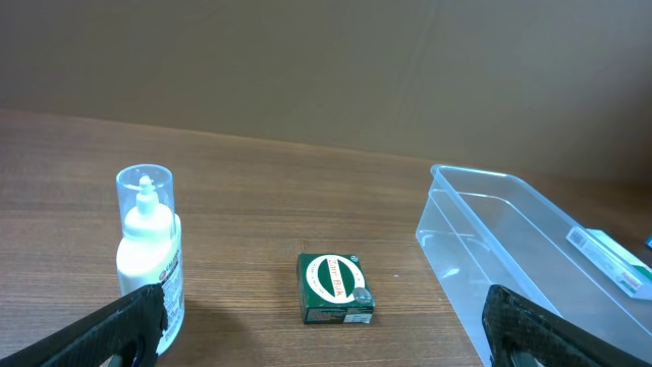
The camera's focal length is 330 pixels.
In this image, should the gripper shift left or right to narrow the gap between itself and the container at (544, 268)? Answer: right
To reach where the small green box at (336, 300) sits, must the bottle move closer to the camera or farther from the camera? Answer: farther
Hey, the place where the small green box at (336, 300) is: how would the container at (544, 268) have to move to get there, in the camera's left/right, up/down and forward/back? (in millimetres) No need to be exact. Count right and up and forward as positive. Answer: -241, -4, -90
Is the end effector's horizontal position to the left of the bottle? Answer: no
